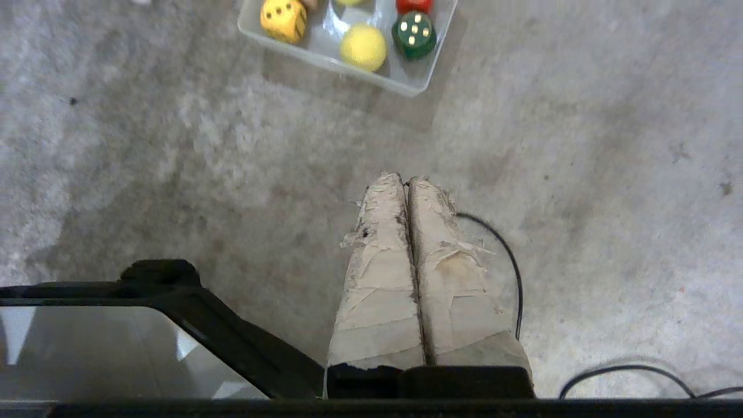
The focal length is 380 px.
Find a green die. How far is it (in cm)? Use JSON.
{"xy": [414, 35], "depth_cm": 49.5}
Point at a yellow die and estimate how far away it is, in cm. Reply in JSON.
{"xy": [284, 19], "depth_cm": 50.3}
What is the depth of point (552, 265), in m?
0.552
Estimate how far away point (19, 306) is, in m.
0.334
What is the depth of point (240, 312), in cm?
58.0
